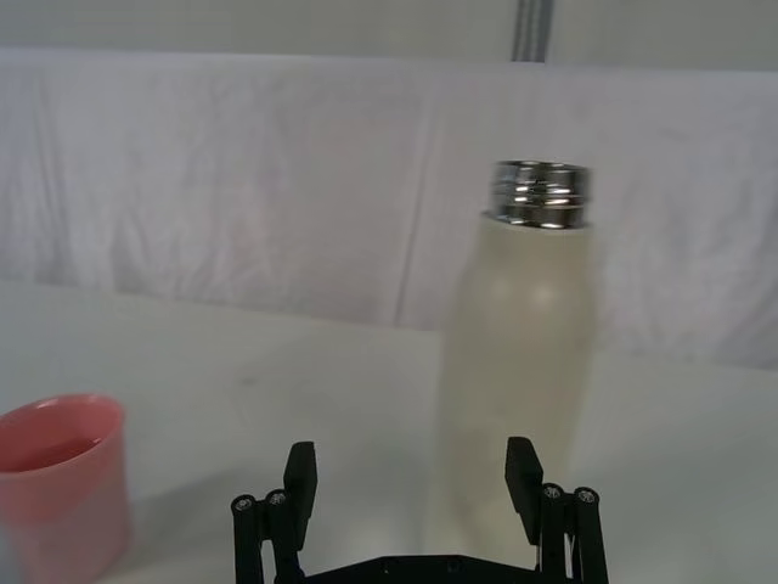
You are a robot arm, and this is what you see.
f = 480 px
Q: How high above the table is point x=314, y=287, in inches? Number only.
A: 0.8
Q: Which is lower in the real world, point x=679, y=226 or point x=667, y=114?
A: point x=679, y=226
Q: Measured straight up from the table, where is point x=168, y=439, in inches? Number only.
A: 0.0
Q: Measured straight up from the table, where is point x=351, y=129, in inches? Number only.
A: 9.0
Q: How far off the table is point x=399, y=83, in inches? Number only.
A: 11.1
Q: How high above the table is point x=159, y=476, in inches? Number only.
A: 0.0
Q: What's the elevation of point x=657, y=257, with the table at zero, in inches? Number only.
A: 4.1
